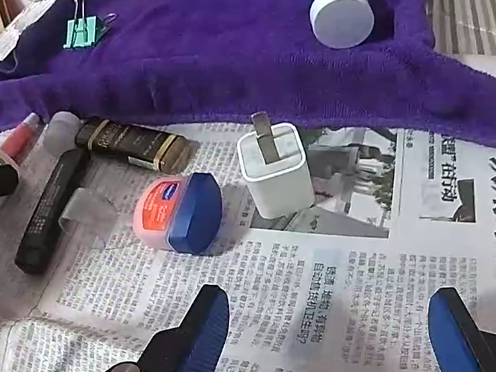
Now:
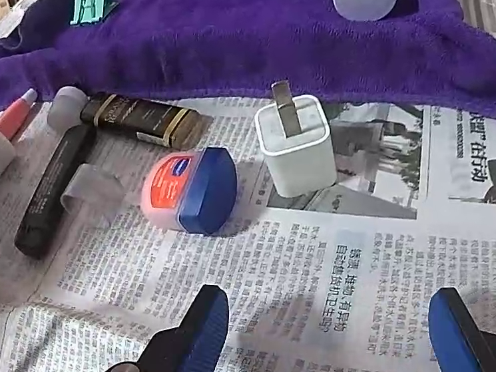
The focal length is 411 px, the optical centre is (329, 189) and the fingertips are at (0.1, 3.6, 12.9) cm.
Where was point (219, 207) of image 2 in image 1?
[205, 229]
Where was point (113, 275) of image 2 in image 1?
[108, 291]
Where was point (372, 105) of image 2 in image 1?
[349, 129]
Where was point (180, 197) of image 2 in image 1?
[169, 219]
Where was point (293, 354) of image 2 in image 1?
[273, 363]
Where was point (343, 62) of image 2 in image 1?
[320, 91]
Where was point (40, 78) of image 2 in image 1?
[36, 103]
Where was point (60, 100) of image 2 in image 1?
[56, 125]
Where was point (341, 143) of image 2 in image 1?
[319, 166]
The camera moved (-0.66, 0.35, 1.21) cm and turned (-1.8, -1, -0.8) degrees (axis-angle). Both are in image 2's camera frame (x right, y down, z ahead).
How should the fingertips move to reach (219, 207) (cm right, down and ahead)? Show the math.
Same point in image 1: (205, 229)
Lens distortion: small
With the camera's turn undone = (205, 229) rotated by (1.8, 1, 0.8) degrees = (213, 214)
Shift in y = 214 − 207 = 7 px, too small to triangulate
Estimated depth ≈ 15.4 cm
Right of the camera = (x − centre x) × depth / focal length = (219 − 329) × 15.4 / 411 = -4.1 cm
Down from the camera = (y − centre y) × depth / focal length = (207 − 189) × 15.4 / 411 = 0.7 cm
From the fingertips = (right, down, depth) − fingertips = (-4.1, 0.7, 15.4) − (0.1, 3.6, 12.9) = (-4.2, -2.9, 2.5) cm
Is that point where the fingertips would close? no
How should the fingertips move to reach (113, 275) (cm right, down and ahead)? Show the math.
Same point in image 1: (108, 291)
Lens distortion: too large to triangulate
Estimated depth ≈ 15.3 cm
Right of the camera ≈ -9.1 cm
Down from the camera ≈ 3.6 cm
From the fingertips = (right, down, depth) − fingertips = (-9.1, 3.6, 15.3) − (0.1, 3.6, 12.9) = (-9.2, 0.0, 2.4) cm
Is that point where the fingertips would close? no
